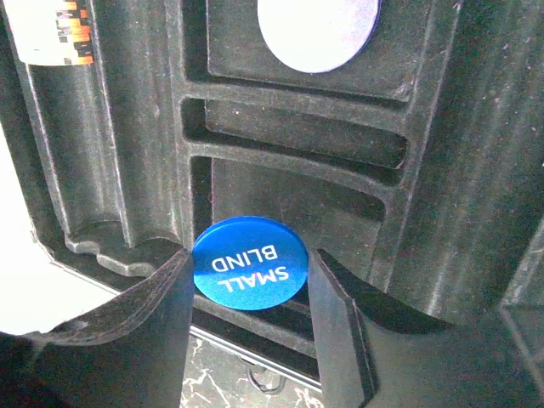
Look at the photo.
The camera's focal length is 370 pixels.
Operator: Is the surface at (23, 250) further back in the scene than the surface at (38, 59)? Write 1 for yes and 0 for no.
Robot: 1
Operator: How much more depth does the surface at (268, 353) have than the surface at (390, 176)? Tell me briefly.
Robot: That's about 3.1 cm.
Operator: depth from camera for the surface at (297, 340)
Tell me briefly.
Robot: Looks like 17.7 cm.
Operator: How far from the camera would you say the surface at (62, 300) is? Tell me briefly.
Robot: I'd estimate 36.8 cm.
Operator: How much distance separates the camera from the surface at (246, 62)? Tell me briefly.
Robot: Its depth is about 16.4 cm.
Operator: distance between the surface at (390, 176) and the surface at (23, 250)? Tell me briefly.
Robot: It comes to 36.7 cm.
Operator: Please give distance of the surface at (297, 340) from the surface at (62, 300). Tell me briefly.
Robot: Straight line: 29.9 cm.
